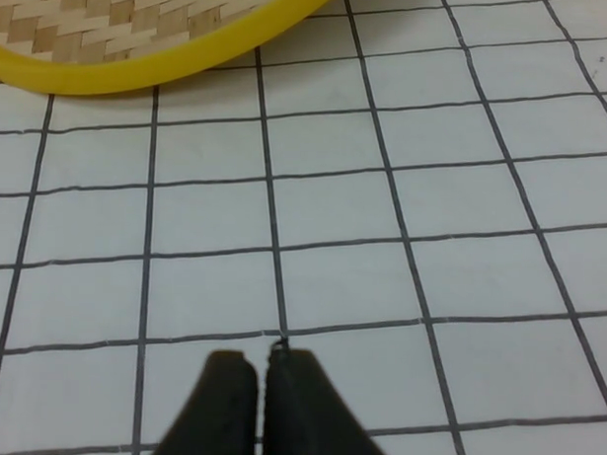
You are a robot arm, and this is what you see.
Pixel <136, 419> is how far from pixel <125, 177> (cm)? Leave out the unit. 11.6
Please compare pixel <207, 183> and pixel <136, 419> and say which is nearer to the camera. pixel <136, 419>
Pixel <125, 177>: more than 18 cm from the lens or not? Yep
